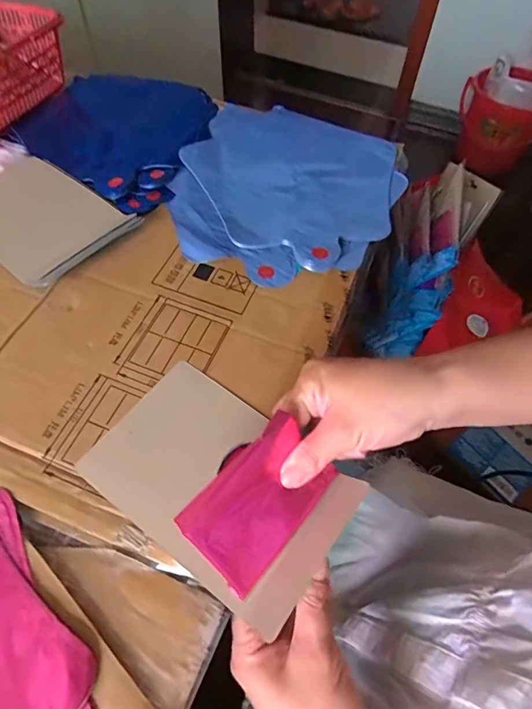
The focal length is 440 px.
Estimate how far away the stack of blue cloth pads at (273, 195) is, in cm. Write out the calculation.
Opposite edges: (169, 185), (407, 185)
True span ≈ 25.6 cm
Span in the image = 407 − 169 = 238 px
Distance = focal length × true span ÷ span in the image = 440 × 25.6 ÷ 238 = 47.3 cm
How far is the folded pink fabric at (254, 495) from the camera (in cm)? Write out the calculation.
Opposite edges: (299, 428), (198, 551)
True span ≈ 10.1 cm
Span in the image = √((299 − 198)² + (551 − 428)²) = 159 px
Distance = focal length × true span ÷ span in the image = 440 × 10.1 ÷ 159 = 27.9 cm
